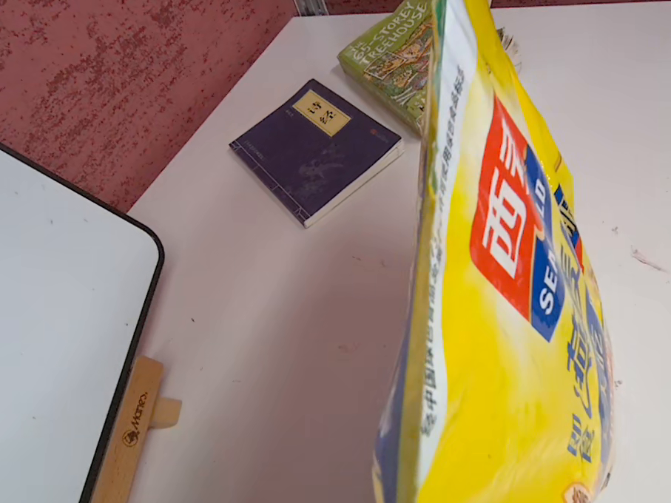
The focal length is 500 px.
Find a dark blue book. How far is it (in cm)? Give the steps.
Position in the image: (318, 147)
Endpoints: (267, 187), (362, 112)
Size in the image = √((362 − 267)² + (187 − 112)²) = 121 px
Physical size ≈ 13.1 cm
Distance from the camera = focal length × physical size ÷ size in the image = 500 × 13.1 ÷ 121 = 54.1 cm
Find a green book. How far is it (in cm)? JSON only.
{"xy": [387, 58], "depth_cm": 58.4}
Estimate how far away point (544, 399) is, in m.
0.159
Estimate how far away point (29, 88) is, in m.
0.494
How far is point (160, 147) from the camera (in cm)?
63.3
